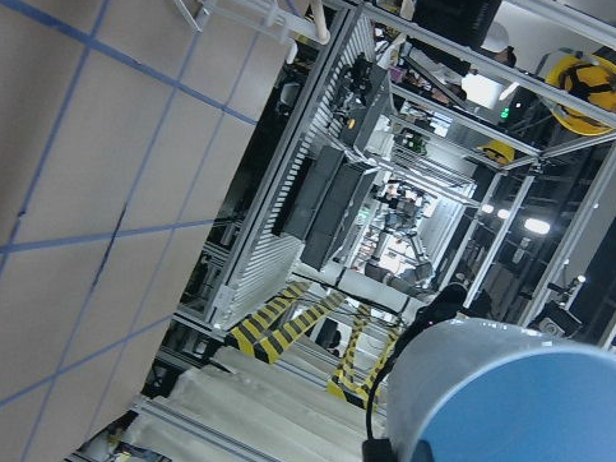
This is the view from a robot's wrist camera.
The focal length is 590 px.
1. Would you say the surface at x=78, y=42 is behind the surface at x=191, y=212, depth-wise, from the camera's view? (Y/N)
N.
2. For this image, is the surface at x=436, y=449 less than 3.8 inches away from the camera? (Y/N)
N.
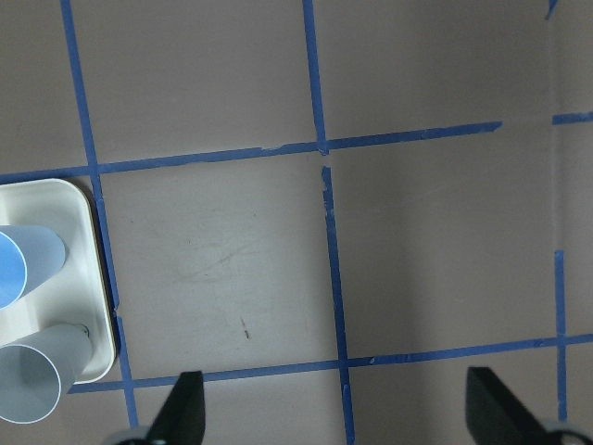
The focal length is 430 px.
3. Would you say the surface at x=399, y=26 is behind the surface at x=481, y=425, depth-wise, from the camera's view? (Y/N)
Y.
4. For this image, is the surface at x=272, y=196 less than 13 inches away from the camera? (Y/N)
N.
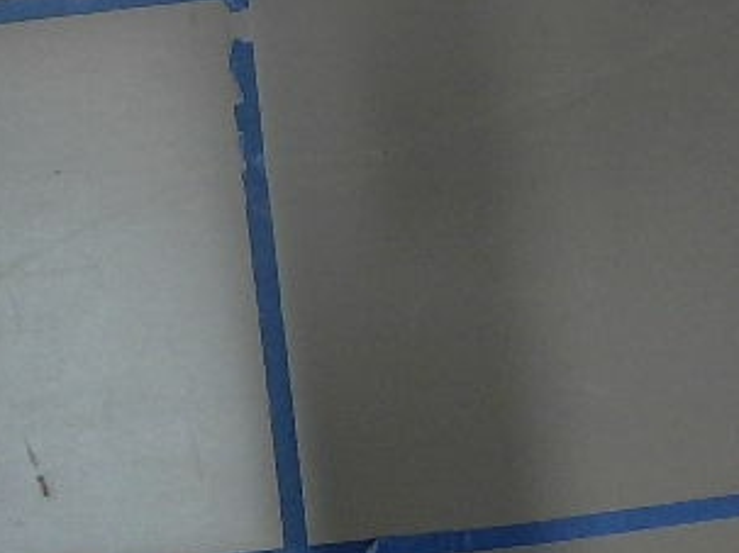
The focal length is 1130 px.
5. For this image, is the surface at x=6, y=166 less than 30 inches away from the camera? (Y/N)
Y.
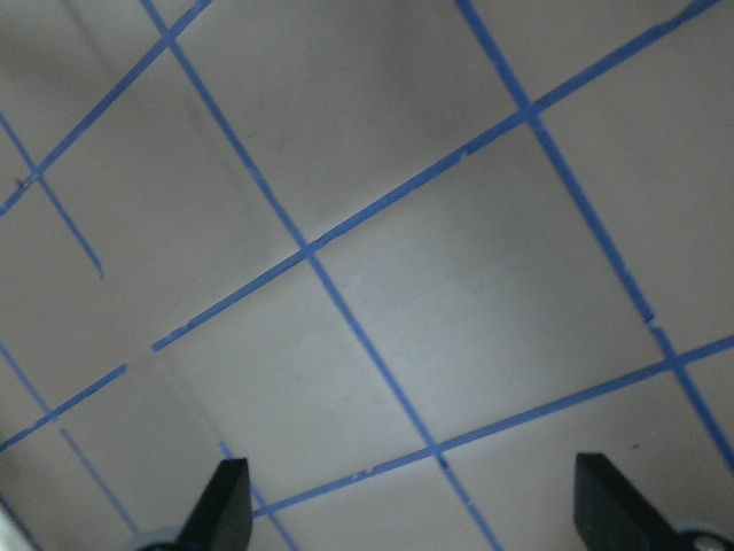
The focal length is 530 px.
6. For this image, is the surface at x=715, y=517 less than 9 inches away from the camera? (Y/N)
N.
